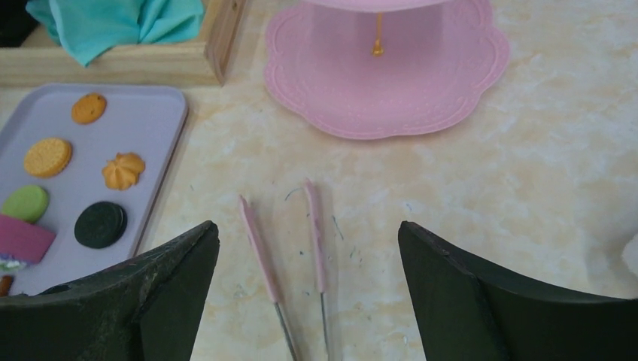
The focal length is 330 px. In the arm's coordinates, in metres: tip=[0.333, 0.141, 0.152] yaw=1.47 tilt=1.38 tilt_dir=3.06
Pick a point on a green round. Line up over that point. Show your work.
Green round: pixel (25, 204)
Going straight down, the gripper lands at: (335, 288)
Offset right in the image ≈ -0.316 m
Offset up in the image ≈ 0.089 m
Image right, in the arm's axes = (cos(yaw), sin(yaw)) = (cos(1.47), sin(1.47)) = (0.101, 0.995)
Image up, in the arm's axes = (-sin(yaw), cos(yaw)) = (-0.995, 0.101)
Move = offset right · image right + offset up · image up = -0.316 · (0.101, 0.995) + 0.089 · (-0.995, 0.101) = (-0.120, -0.305) m
Target = tip + move = (0.333, 0.141) + (-0.120, -0.305) = (0.213, -0.164) m
Distance to move = √((-0.120)² + (-0.305)²) = 0.328 m
Already lined up (within 0.02 m)? 0.328 ≥ 0.02, so no
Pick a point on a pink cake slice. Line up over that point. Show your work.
Pink cake slice: pixel (25, 238)
Going straight down, the gripper lands at: (335, 288)
Offset right in the image ≈ -0.280 m
Offset up in the image ≈ 0.045 m
Image right, in the arm's axes = (cos(yaw), sin(yaw)) = (cos(1.47), sin(1.47)) = (0.101, 0.995)
Image up, in the arm's axes = (-sin(yaw), cos(yaw)) = (-0.995, 0.101)
Move = offset right · image right + offset up · image up = -0.280 · (0.101, 0.995) + 0.045 · (-0.995, 0.101) = (-0.073, -0.274) m
Target = tip + move = (0.333, 0.141) + (-0.073, -0.274) = (0.260, -0.133) m
Distance to move = √((-0.073)² + (-0.274)²) = 0.284 m
Already lined up (within 0.02 m)? 0.284 ≥ 0.02, so no
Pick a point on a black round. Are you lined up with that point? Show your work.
Black round: pixel (100, 223)
Going straight down, the gripper lands at: (335, 288)
Offset right in the image ≈ -0.219 m
Offset up in the image ≈ 0.061 m
Image right, in the arm's axes = (cos(yaw), sin(yaw)) = (cos(1.47), sin(1.47)) = (0.101, 0.995)
Image up, in the arm's axes = (-sin(yaw), cos(yaw)) = (-0.995, 0.101)
Move = offset right · image right + offset up · image up = -0.219 · (0.101, 0.995) + 0.061 · (-0.995, 0.101) = (-0.083, -0.212) m
Target = tip + move = (0.333, 0.141) + (-0.083, -0.212) = (0.250, -0.071) m
Distance to move = √((-0.083)² + (-0.212)²) = 0.228 m
Lined up (within 0.02 m)? 0.228 ≥ 0.02, so no
